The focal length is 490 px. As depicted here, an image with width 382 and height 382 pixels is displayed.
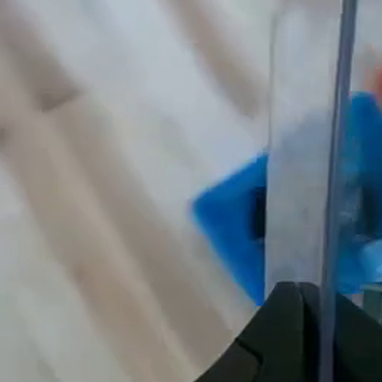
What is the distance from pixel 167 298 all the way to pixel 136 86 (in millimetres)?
173

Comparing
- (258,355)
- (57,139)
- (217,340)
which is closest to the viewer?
(258,355)

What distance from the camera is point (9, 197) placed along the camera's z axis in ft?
1.28

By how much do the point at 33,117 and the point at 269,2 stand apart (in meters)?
0.22

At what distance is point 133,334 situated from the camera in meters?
0.37

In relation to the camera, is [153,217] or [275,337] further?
[153,217]

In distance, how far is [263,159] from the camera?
33.8cm

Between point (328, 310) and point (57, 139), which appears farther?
point (57, 139)

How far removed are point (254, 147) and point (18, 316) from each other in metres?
0.22

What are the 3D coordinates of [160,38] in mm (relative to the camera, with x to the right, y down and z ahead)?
(-23, -126, 415)

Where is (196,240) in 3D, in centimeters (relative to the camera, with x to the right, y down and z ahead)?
(0.5, 3.9, 38.1)

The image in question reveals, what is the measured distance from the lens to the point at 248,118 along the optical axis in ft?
1.32

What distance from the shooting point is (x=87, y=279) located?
377mm

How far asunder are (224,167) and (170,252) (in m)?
0.08

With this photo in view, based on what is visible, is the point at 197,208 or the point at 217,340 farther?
the point at 217,340

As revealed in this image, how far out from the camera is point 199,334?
1.204 ft

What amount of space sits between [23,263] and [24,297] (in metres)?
0.03

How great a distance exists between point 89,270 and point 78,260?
11 mm

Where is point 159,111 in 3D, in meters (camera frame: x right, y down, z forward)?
(-0.024, -0.064, 0.403)

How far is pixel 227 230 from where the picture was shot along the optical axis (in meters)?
0.37

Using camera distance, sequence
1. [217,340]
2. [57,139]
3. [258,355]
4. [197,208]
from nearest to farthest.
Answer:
[258,355] < [197,208] < [217,340] < [57,139]

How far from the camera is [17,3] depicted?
42.1 cm

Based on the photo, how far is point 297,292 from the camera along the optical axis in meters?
0.10
